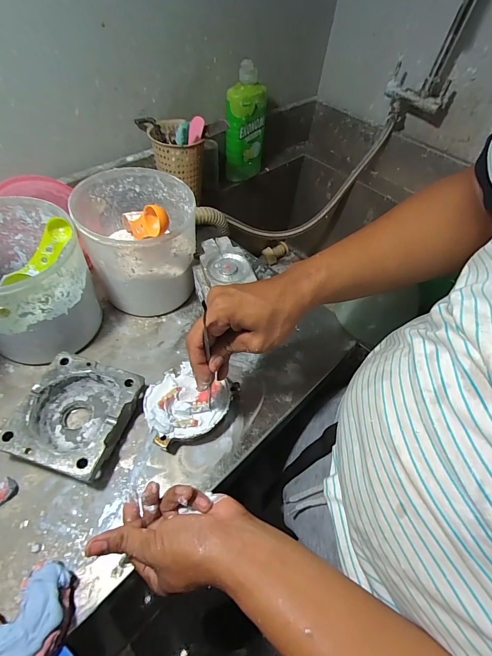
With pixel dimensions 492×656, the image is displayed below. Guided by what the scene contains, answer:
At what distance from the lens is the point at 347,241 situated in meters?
0.36

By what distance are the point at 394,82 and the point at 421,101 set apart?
75mm

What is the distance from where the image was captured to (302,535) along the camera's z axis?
15.49 inches

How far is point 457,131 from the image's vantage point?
714mm

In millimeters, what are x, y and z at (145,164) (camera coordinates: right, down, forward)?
(-188, -304, 613)

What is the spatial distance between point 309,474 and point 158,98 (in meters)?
0.66

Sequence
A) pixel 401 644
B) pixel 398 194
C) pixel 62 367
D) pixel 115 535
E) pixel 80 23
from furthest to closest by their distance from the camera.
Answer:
pixel 398 194
pixel 80 23
pixel 62 367
pixel 115 535
pixel 401 644

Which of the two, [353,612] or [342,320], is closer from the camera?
[353,612]

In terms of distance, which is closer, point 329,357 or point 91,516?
point 91,516

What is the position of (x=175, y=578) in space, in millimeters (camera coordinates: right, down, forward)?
(-58, 206, 270)

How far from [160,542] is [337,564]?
0.583ft

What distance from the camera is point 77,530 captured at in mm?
343

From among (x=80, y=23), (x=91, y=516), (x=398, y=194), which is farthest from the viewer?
(x=398, y=194)

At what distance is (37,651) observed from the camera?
26.5 cm

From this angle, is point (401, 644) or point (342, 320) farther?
point (342, 320)

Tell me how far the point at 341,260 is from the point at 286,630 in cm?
31.4

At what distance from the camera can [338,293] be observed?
13.83 inches

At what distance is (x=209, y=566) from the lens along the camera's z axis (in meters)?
0.26

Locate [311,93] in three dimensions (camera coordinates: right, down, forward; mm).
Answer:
(200, -710, 999)

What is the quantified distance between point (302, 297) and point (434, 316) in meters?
0.12

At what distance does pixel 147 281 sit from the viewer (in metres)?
0.45

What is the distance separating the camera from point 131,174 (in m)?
0.47

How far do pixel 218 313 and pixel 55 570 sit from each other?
0.913ft
